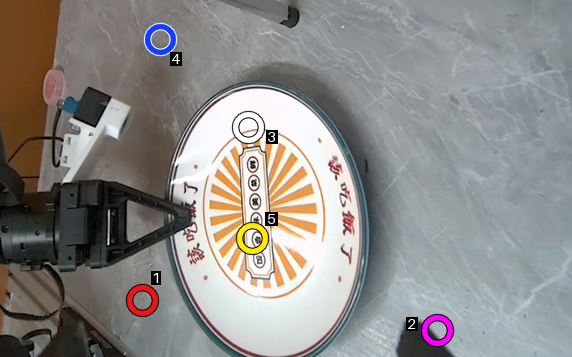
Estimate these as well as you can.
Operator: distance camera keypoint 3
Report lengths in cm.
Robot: approximately 38.7 cm
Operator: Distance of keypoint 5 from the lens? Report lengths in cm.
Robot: approximately 39.5 cm
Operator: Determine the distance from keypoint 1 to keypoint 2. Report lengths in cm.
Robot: approximately 32.1 cm
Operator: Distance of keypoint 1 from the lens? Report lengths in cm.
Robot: approximately 51.3 cm
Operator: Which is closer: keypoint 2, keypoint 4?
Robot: keypoint 2
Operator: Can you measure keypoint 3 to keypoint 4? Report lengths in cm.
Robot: approximately 18.2 cm
